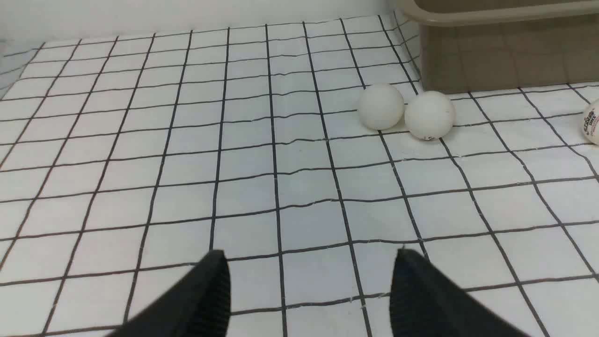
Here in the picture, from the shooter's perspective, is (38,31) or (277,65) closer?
(277,65)

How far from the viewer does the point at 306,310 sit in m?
0.255

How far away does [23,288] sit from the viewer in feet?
0.915

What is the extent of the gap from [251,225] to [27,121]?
27.7 cm

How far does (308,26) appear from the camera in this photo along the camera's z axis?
54.4 centimetres

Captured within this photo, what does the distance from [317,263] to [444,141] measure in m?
0.166

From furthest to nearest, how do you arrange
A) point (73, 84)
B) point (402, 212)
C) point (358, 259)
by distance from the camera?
point (73, 84), point (402, 212), point (358, 259)

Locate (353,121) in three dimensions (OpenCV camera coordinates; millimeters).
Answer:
(48, -49, 393)

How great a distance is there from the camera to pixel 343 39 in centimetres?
51.4

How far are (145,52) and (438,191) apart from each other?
38.5cm

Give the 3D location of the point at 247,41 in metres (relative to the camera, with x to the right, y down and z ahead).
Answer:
(-0.066, -0.164, 0.522)

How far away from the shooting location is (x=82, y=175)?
35.8cm

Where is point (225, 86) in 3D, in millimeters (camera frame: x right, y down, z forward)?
(-80, -93, 450)

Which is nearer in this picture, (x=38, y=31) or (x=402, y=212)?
(x=402, y=212)

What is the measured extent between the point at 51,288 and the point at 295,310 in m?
0.162

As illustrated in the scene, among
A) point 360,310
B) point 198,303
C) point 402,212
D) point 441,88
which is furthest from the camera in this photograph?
point 441,88

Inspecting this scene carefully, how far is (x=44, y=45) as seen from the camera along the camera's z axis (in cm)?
54.3

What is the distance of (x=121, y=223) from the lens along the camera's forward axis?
0.316 m

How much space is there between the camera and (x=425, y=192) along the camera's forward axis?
32.1cm

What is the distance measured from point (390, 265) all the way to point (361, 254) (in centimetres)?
2.0

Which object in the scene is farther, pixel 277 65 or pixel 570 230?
pixel 277 65

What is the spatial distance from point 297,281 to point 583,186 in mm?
226

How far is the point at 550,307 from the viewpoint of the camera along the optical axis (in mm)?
248
